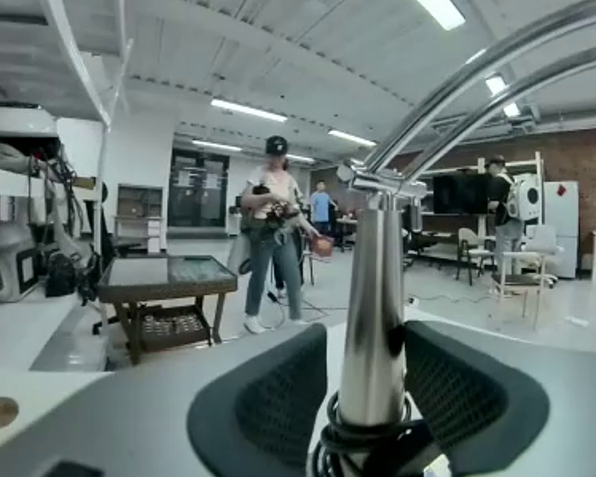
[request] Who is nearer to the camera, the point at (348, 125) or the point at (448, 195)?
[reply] point at (448, 195)
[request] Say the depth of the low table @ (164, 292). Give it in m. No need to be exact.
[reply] 1.0
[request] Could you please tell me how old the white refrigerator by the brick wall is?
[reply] The photo can't show that.
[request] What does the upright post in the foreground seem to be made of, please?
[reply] It seems to be made of shiny metal, perhaps steel.
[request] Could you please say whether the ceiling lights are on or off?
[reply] They are on.
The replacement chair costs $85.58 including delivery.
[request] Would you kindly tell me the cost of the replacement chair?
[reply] The replacement chair costs $85.58.
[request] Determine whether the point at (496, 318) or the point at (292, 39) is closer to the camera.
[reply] point at (496, 318)
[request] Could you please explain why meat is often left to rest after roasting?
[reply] Resting lets the juices settle back through the meat, so less is lost when it's carved.
